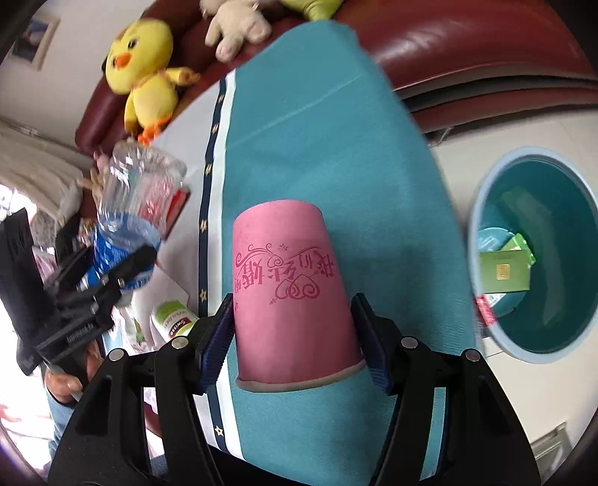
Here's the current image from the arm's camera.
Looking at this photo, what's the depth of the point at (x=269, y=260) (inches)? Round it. 4 in
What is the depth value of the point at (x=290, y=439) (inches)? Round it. 6 in
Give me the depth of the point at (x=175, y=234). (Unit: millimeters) 319 mm
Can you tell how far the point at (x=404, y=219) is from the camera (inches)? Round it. 6 in
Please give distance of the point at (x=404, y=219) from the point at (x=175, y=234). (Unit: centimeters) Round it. 31 cm
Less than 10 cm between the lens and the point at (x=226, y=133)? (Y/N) N
